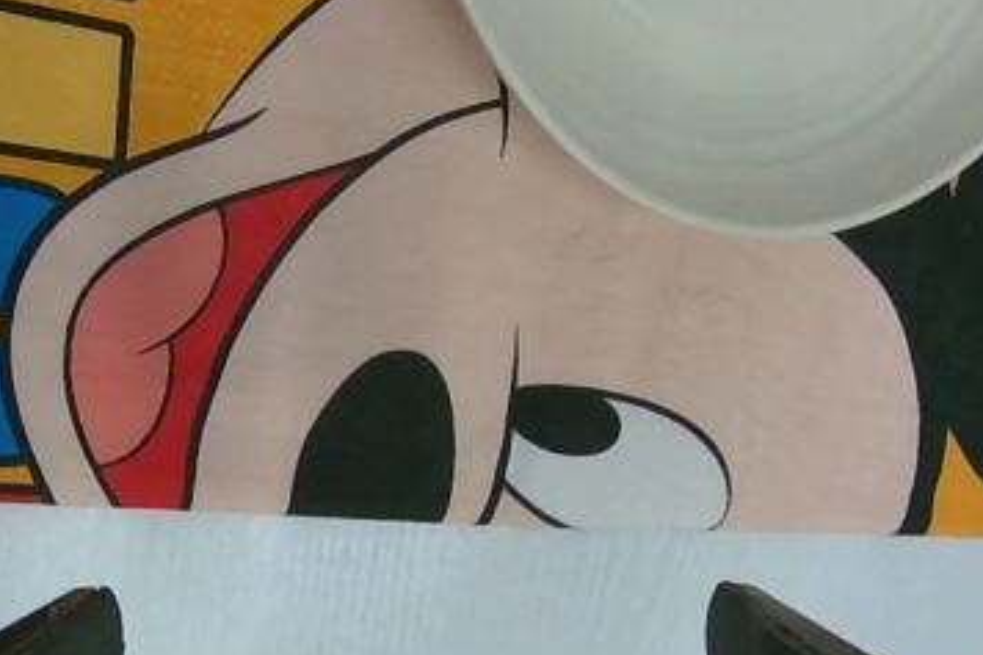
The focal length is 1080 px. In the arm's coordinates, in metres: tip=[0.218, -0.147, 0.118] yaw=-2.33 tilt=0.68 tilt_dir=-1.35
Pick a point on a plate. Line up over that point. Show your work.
Plate: pixel (777, 9)
Spot straight below the gripper: (222, 420)
Offset right in the image ~ 0.137 m
Offset up in the image ~ 0.086 m
Image right, in the arm's axes = (cos(yaw), sin(yaw)) = (cos(-2.33), sin(-2.33)) = (-0.688, -0.725)
Image up, in the arm's axes = (-sin(yaw), cos(yaw)) = (0.725, -0.688)
Move = offset right * image right + offset up * image up = 0.137 * (-0.688, -0.725) + 0.086 * (0.725, -0.688) = (-0.032, -0.158) m
Target = tip + move = (0.218, -0.147) + (-0.032, -0.158) = (0.186, -0.305) m
Distance to move = sqrt((-0.032)**2 + (-0.158)**2) = 0.161 m
Lined up already (within 0.02 m)? 0.161 >= 0.02, so no
